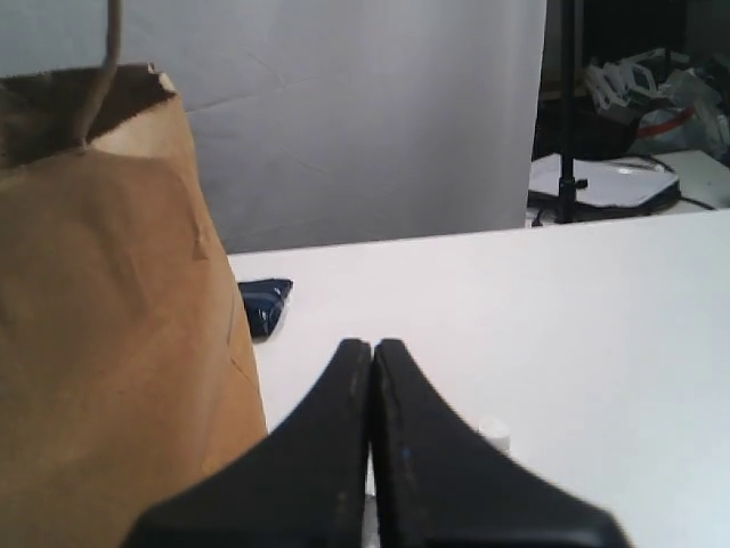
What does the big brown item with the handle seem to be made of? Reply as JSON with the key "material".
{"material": "paper"}
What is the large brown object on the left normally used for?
Carrying groceries or other goods
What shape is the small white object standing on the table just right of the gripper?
It looks like a short cylinder.
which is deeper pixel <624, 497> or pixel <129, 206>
pixel <624, 497>
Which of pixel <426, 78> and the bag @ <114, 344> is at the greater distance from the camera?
pixel <426, 78>
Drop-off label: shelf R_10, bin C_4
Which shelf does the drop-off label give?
Shelf R_10
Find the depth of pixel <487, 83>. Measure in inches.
35.8
